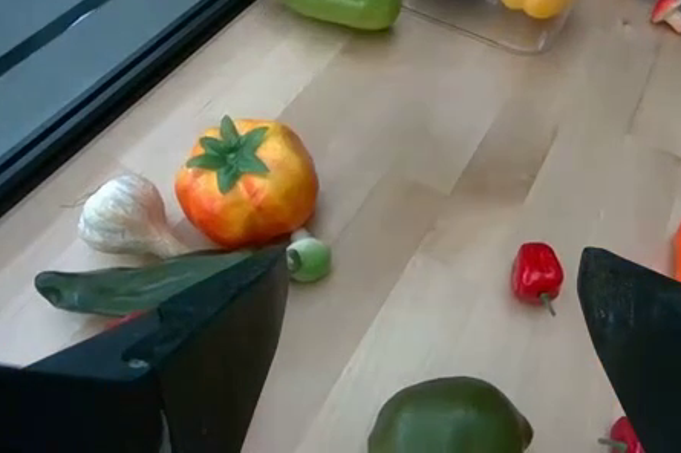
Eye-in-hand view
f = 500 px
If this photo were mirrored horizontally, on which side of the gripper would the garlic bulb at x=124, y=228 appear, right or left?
Right
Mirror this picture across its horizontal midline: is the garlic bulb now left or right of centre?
Left
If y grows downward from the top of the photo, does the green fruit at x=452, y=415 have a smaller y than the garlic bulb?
No
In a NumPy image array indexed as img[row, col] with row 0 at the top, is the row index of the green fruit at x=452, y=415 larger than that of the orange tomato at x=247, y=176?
Yes
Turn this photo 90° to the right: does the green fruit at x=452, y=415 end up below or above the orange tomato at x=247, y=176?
Below
